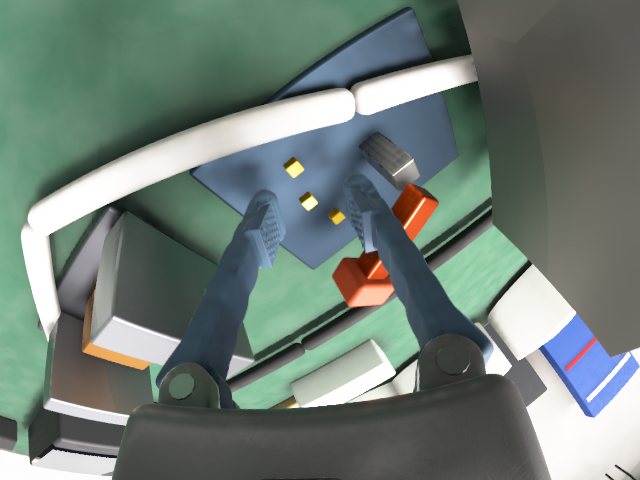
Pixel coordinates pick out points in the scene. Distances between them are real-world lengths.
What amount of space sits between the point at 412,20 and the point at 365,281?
7.25 inches

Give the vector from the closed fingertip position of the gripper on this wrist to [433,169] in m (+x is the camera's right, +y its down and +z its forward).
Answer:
(0.113, -0.047, 0.083)

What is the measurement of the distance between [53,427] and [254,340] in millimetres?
329

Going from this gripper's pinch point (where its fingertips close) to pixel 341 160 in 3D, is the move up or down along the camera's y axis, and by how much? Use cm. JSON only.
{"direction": "up", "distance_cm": 3.9}

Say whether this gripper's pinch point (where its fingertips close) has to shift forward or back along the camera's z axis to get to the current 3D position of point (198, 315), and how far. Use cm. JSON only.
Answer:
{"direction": "back", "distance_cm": 7.7}

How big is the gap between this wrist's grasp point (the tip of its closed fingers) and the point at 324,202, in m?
0.059

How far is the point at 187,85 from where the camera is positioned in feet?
0.459

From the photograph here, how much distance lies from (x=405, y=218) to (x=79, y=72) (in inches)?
8.40

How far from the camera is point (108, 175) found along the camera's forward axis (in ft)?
0.416

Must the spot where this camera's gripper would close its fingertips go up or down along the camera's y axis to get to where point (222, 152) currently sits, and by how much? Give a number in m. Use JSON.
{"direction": "up", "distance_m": 0.028}

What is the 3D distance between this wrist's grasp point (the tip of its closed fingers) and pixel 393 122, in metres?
0.097

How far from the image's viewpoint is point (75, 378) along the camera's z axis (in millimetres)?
150

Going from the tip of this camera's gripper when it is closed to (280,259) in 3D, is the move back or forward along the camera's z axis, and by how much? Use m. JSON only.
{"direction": "forward", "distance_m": 0.094}

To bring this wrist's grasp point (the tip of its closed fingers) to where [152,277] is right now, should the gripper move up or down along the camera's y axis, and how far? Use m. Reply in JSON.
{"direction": "down", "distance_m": 0.041}

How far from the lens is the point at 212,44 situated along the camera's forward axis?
130 millimetres

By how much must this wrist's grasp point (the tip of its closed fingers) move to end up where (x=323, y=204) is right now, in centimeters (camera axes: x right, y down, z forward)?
(0.7, -0.8, 5.9)

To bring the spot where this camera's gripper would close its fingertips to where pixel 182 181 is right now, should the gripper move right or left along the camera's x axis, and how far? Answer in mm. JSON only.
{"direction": "left", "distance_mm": 89}

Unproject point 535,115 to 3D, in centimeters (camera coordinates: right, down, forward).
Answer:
(11.6, -6.7, 11.6)

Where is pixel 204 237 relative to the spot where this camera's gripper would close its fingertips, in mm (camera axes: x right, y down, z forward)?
(-87, 19, 42)

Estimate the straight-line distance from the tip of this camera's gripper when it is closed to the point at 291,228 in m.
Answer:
0.066
